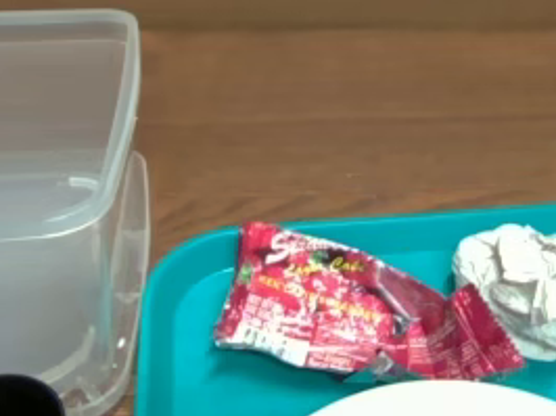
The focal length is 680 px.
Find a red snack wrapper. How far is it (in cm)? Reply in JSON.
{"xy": [325, 310], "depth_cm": 30.3}
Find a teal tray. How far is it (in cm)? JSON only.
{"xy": [222, 398], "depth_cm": 28.2}
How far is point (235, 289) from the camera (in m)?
0.30
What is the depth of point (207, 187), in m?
0.41
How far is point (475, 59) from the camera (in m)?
0.58
